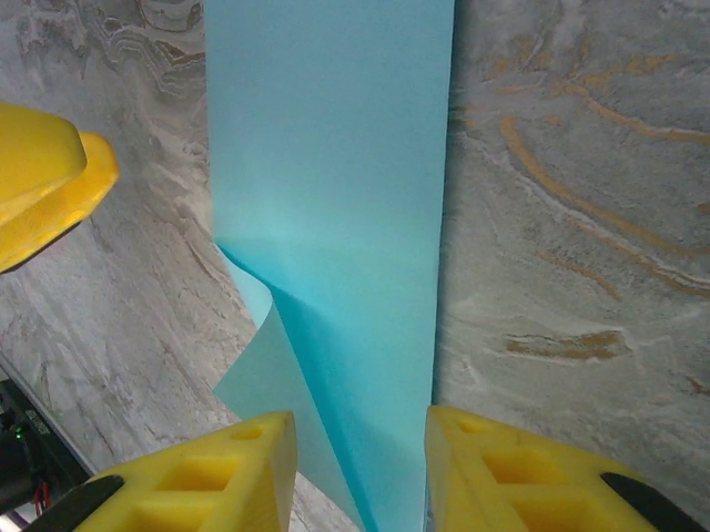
approach-axis distance from the jaw tips to the paper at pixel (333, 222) (inches): 2.0
in-plane offset from the tool axis to the paper (inches): left: 0.3, up: 1.2
